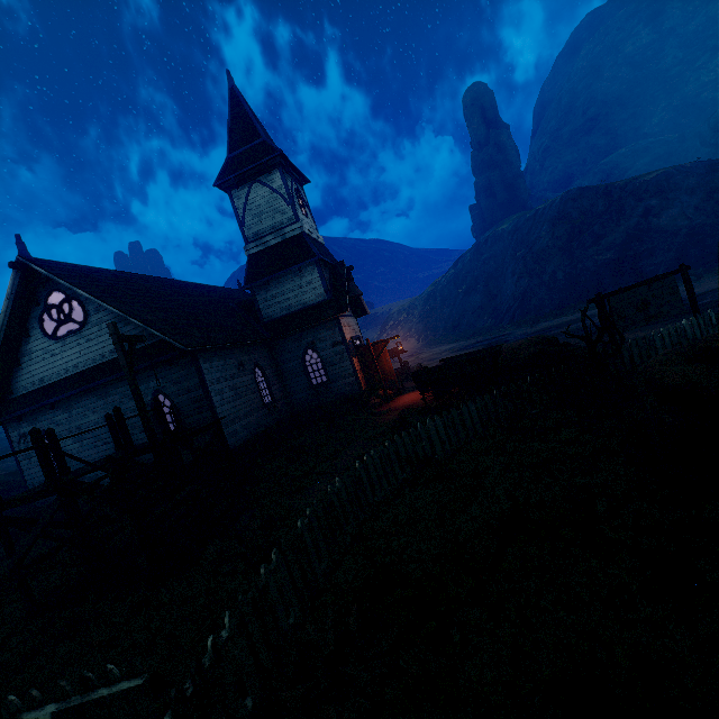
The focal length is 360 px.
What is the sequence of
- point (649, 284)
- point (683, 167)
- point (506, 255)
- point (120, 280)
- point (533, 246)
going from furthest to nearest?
point (506, 255), point (533, 246), point (683, 167), point (120, 280), point (649, 284)

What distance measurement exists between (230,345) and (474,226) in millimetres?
70159

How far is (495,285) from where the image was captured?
49469 mm

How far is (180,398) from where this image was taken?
44.1 ft

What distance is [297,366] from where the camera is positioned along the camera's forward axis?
18.7 meters

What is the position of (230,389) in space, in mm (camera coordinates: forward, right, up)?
(14570, -5213, -1207)

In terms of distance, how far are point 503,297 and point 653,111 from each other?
221 feet

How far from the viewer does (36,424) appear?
15.1m

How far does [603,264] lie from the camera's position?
3375cm

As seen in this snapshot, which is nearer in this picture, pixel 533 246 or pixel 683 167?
pixel 683 167

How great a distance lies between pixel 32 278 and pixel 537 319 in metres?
37.0

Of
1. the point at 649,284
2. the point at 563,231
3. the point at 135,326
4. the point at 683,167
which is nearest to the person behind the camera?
the point at 649,284

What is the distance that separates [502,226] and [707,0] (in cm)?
7759

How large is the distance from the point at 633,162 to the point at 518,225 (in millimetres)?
33368

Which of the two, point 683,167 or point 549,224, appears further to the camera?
point 549,224

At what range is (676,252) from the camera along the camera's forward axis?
2933cm

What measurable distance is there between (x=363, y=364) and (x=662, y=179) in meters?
34.8

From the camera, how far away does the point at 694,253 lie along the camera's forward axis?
28344 millimetres

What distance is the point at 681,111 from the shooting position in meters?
69.9

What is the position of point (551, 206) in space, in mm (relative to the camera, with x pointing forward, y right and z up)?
(45719, 24360, 19502)

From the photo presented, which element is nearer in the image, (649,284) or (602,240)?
(649,284)

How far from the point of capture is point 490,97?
222 ft

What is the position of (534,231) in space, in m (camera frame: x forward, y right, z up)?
(47.00, 22.84, 16.67)
